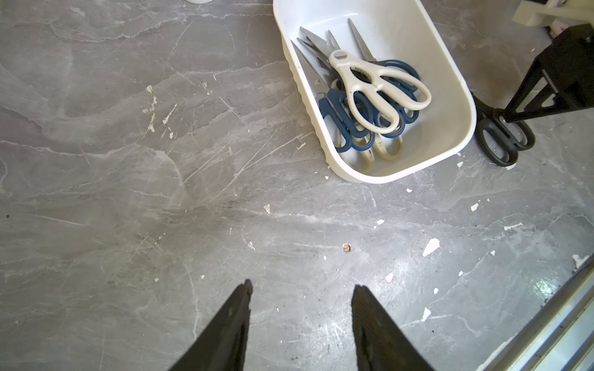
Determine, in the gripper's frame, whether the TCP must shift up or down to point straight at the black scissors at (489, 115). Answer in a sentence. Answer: To aim directly at the black scissors at (489, 115), the end effector must shift, in its own frame, up.
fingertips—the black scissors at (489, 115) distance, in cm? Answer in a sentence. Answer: The straight-line distance between the gripper tips and the black scissors at (489, 115) is 33.2 centimetres.
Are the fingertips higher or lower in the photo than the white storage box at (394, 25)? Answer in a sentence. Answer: The fingertips are lower in the photo.
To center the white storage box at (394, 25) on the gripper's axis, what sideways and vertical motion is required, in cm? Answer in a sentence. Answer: In the end effector's frame, pointing the fingers straight at the white storage box at (394, 25) calls for a shift of 13.0 centimetres right and 13.6 centimetres up.
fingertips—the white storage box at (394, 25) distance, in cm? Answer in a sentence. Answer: The straight-line distance between the gripper tips and the white storage box is 33.3 centimetres.
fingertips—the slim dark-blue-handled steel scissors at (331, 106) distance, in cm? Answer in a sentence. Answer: The straight-line distance between the gripper tips and the slim dark-blue-handled steel scissors at (331, 106) is 20.5 centimetres.
